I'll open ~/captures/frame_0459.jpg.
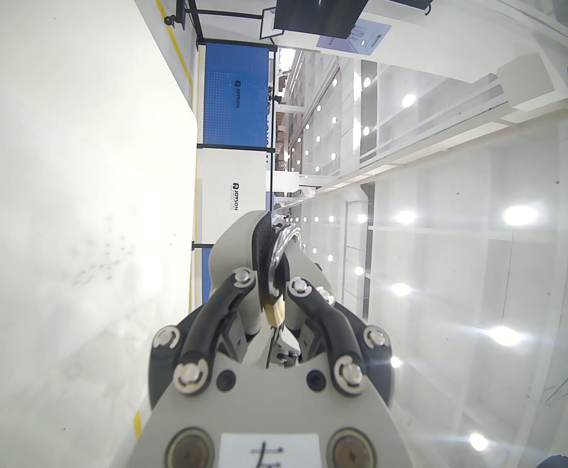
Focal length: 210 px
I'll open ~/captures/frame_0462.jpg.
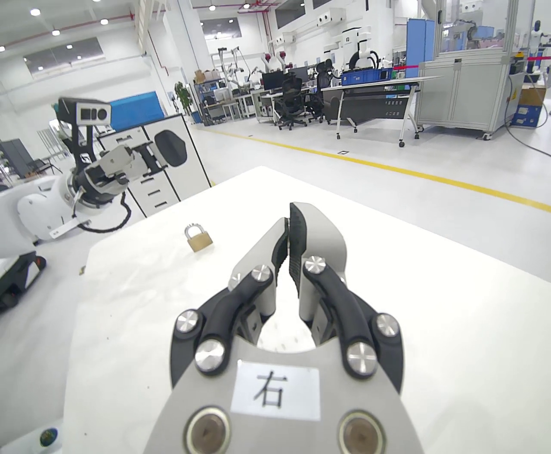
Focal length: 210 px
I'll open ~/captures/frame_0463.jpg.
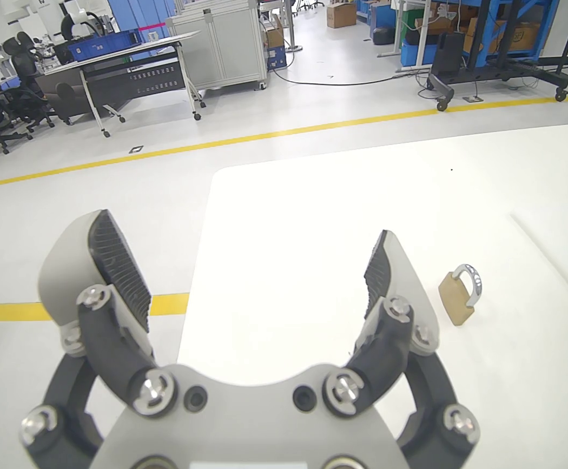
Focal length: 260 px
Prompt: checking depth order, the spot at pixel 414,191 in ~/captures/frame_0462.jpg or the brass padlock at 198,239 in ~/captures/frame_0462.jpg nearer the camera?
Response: brass padlock at 198,239 in ~/captures/frame_0462.jpg

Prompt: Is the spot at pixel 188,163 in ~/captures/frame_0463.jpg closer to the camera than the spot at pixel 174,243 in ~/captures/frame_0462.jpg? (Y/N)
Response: N.

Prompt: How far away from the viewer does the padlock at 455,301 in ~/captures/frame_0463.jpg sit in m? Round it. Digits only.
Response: 0.3

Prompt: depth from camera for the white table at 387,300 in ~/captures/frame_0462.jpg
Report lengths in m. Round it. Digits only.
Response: 0.3

